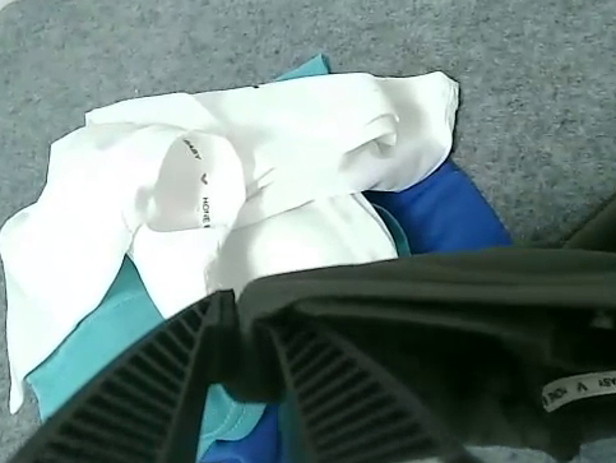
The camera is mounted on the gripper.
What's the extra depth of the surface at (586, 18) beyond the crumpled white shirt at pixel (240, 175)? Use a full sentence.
Along the optical axis, the surface at (586, 18) is offset behind the crumpled white shirt at pixel (240, 175) by 6.4 cm.
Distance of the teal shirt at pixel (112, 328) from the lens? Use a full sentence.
Relative to the camera, the teal shirt at pixel (112, 328) sits at a depth of 27.1 cm.
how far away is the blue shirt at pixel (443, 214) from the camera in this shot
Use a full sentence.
The range from the camera to the blue shirt at pixel (443, 214) is 31.6 cm.
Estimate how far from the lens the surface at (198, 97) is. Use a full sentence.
The distance from the camera to the surface at (198, 97) is 32.5 cm.
